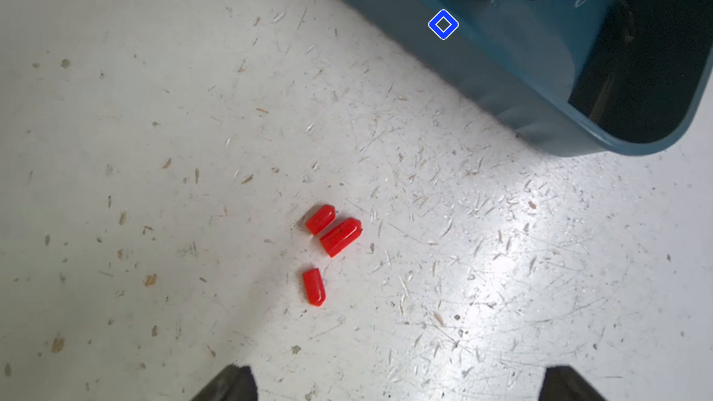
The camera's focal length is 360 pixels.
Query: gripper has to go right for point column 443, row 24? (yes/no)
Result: Yes
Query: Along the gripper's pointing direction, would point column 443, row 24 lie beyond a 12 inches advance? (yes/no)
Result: No
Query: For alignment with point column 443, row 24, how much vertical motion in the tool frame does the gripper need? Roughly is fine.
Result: Relative to where the jaws point in the wrist view, point column 443, row 24 is 3 inches up.
